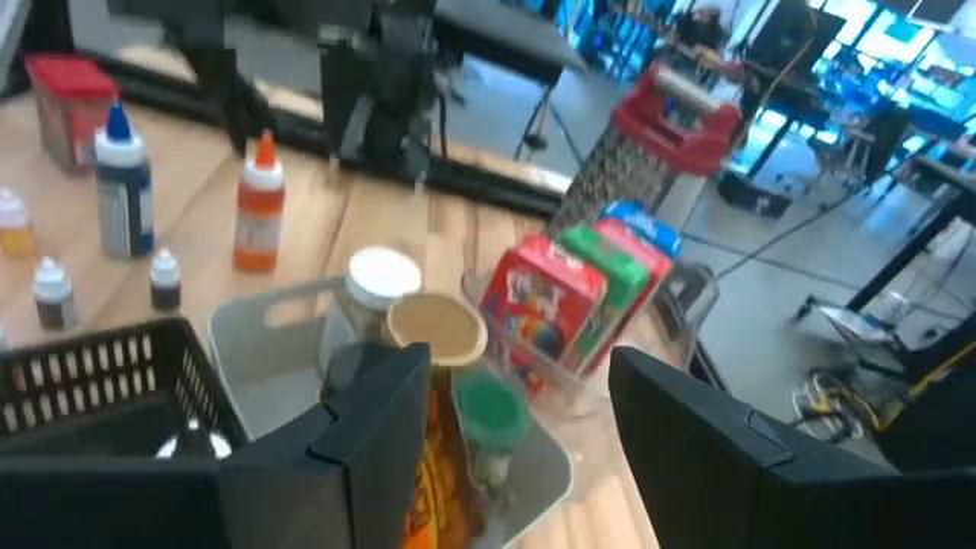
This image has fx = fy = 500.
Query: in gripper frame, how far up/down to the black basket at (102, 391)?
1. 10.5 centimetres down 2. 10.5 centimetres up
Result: 1.
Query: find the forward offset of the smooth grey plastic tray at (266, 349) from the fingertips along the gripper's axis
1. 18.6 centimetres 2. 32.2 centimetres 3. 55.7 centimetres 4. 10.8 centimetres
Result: 1.
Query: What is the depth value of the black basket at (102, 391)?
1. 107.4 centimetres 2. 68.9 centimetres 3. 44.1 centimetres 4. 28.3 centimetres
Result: 4.
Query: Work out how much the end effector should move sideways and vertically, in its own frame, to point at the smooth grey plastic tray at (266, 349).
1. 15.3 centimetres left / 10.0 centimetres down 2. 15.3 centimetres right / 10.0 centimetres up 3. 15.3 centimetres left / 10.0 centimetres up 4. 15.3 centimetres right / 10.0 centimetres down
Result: 1.
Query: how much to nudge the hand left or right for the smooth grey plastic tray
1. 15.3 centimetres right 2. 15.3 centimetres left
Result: 2.
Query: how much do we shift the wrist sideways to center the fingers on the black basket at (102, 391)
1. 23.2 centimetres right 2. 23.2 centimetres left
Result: 2.
